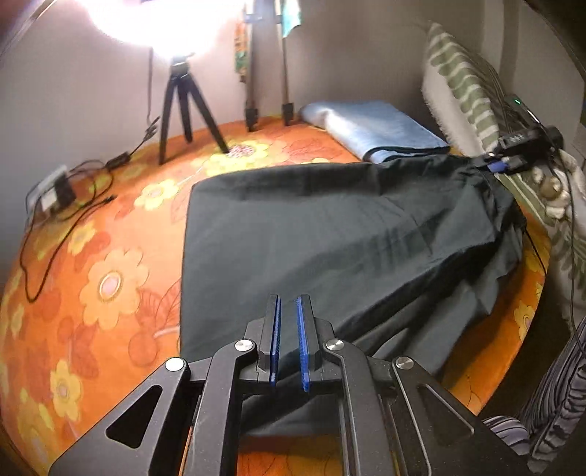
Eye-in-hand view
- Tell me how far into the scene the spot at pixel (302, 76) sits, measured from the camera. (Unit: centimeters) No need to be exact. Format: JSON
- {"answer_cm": 42}
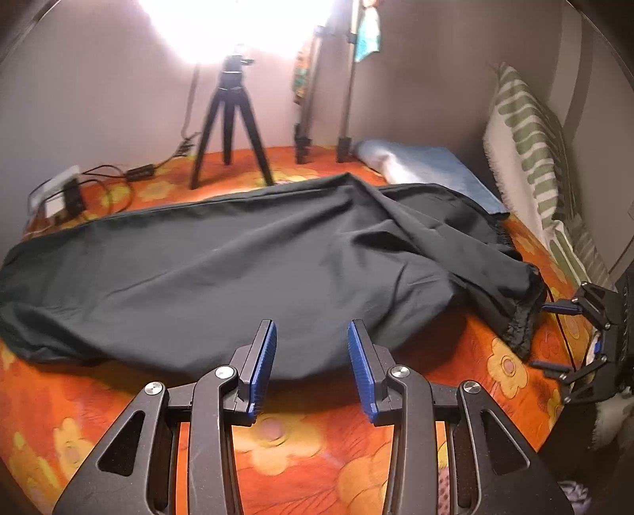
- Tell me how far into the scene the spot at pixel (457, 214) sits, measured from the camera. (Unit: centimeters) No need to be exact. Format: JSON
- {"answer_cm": 28}
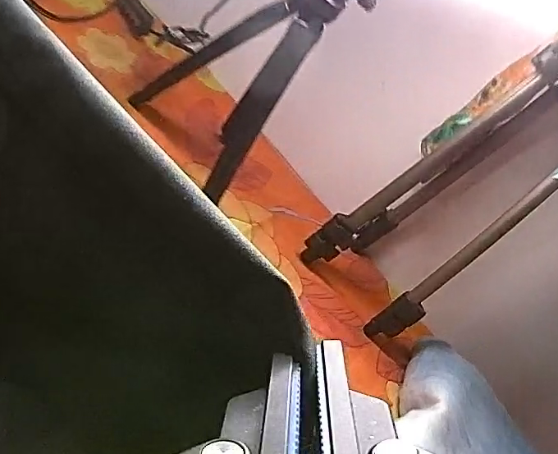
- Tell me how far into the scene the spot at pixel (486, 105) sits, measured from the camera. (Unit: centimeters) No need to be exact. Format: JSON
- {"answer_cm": 36}
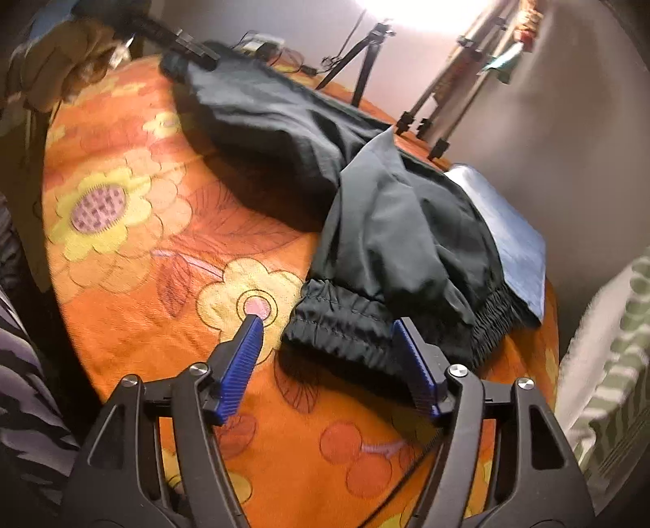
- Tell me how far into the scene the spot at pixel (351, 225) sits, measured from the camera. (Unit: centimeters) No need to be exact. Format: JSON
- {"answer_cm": 19}
